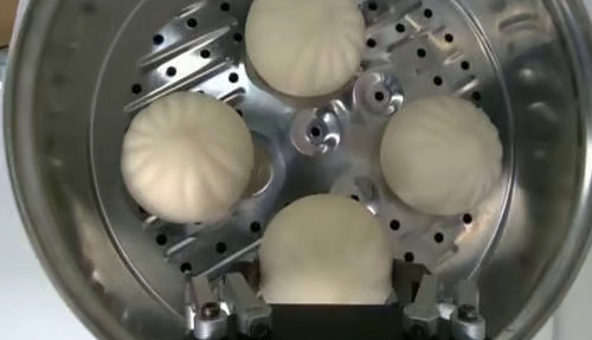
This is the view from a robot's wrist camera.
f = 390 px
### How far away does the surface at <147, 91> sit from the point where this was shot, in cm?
26 cm

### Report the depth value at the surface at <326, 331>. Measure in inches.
6 in

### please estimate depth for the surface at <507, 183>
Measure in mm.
251 mm

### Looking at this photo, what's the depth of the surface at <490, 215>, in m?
0.25 m

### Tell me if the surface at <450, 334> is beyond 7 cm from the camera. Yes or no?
yes

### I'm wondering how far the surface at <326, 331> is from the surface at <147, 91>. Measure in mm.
193 mm

